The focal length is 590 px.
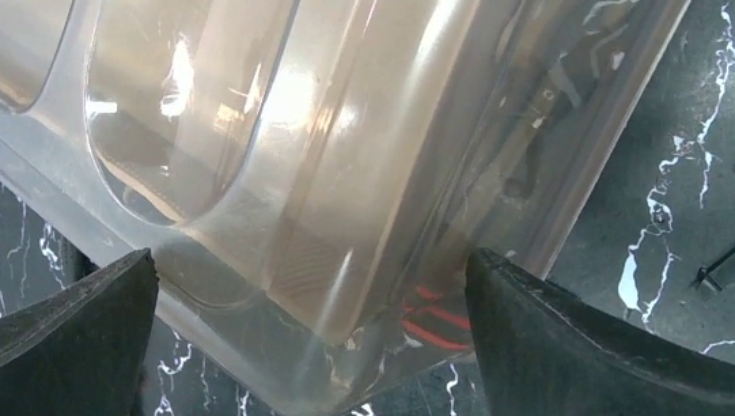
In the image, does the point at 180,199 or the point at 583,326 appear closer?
the point at 583,326

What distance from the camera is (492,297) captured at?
0.416 ft

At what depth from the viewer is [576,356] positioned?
88 mm

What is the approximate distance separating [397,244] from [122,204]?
0.081m

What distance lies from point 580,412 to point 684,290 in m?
0.230

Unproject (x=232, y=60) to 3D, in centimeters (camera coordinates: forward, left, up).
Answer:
(13.5, 3.2, 3.5)

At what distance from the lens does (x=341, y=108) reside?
119mm

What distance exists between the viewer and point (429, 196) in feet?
0.398

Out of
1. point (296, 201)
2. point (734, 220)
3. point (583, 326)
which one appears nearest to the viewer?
point (583, 326)

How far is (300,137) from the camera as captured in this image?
12.4 centimetres

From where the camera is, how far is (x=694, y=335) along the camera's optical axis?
0.938 ft

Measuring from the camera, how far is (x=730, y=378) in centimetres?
7.3

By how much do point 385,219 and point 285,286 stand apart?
2.8 centimetres

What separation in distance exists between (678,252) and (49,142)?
26.8 cm

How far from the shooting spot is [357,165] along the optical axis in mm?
119

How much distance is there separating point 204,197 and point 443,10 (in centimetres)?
7.2

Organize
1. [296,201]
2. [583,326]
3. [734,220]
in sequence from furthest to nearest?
[734,220], [296,201], [583,326]

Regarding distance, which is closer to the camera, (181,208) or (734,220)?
(181,208)

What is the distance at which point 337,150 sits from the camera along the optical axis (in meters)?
0.121

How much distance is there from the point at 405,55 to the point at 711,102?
8.52 inches

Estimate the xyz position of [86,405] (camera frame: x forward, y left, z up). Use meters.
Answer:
(0.099, 0.049, -0.034)

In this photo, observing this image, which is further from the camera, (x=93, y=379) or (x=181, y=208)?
(x=181, y=208)

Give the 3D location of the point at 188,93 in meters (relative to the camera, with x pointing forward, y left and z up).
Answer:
(0.142, 0.045, 0.029)
